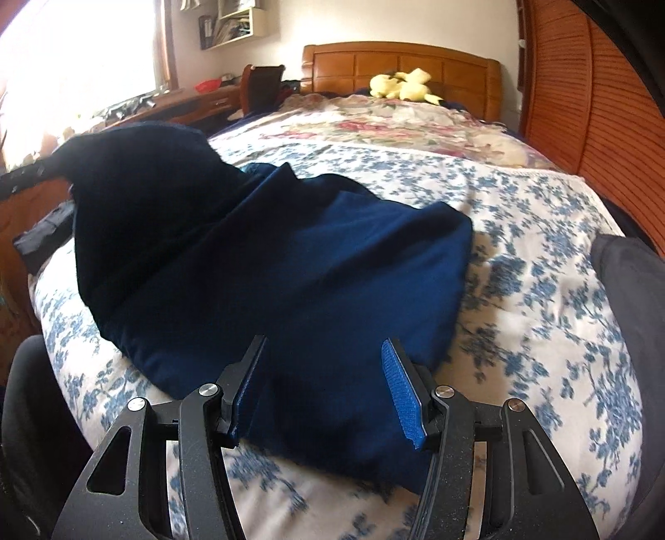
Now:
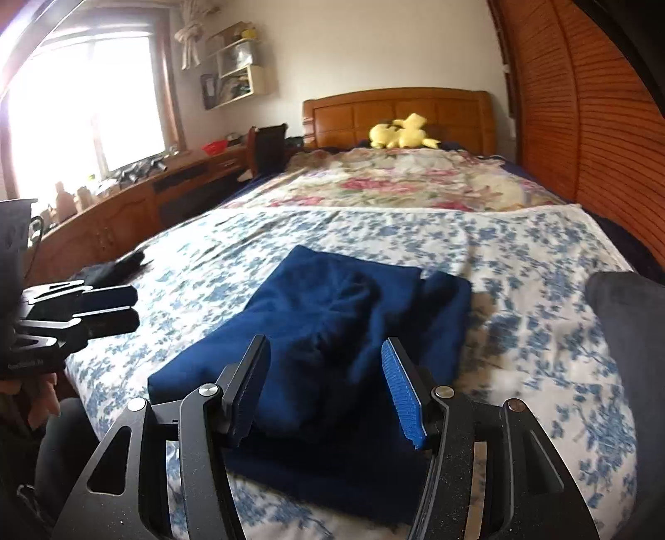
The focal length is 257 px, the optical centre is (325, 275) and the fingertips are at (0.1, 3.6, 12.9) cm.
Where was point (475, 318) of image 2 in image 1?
[476, 256]
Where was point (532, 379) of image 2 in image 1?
[541, 326]
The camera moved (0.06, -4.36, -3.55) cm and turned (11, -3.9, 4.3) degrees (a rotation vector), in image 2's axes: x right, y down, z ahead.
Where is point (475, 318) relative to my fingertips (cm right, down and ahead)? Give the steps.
In image 1: (476, 256)
Lens distortion: too large to triangulate
Depth by eye ≈ 29.0 cm
Right of the camera ≈ 19.5 cm
Down from the camera ≈ 5.7 cm
Offset = (right, down, depth) - fingertips = (19.5, 5.7, 29.0) - (0.1, 3.6, 12.9) = (19.4, 2.1, 16.1) cm
Between the fingers? no
